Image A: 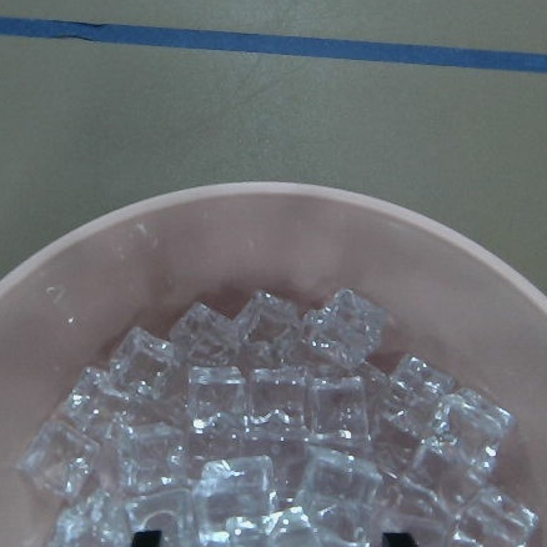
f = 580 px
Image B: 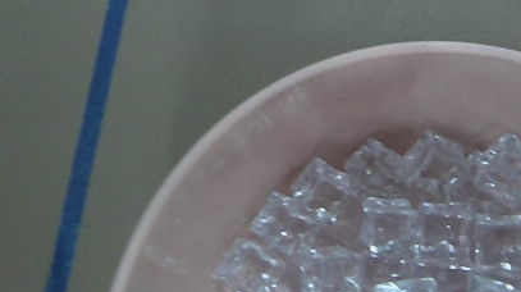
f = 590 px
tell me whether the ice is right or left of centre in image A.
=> left
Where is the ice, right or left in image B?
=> right
